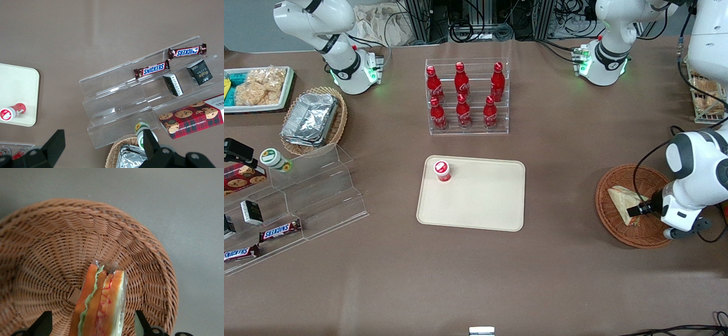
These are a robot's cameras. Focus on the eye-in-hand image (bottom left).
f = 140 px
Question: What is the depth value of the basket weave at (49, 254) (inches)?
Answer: 8.7 inches

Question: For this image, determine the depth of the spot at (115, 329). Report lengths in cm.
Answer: 14.5 centimeters

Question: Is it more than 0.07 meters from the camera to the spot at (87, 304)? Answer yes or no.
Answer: yes

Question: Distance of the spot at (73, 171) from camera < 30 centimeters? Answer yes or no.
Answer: yes

